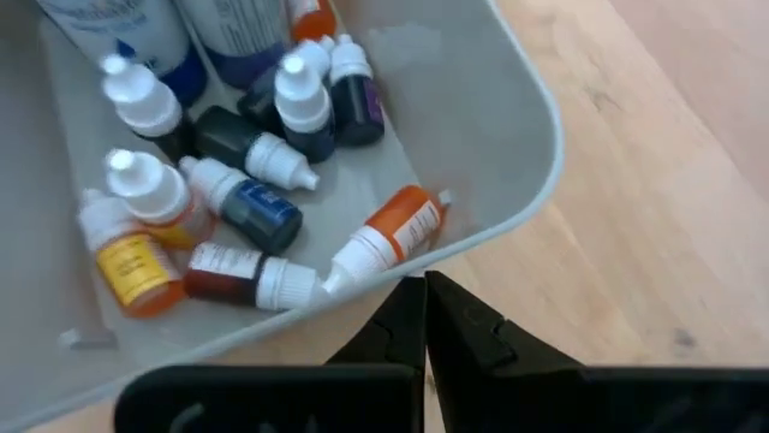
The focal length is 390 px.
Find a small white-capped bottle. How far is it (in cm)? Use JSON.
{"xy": [145, 181], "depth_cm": 10.6}
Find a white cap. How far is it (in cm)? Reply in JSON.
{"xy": [148, 107], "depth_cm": 12.3}
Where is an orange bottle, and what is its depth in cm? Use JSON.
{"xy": [399, 227], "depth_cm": 12.9}
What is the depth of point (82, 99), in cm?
15.5
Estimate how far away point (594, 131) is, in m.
0.179
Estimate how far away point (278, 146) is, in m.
0.144
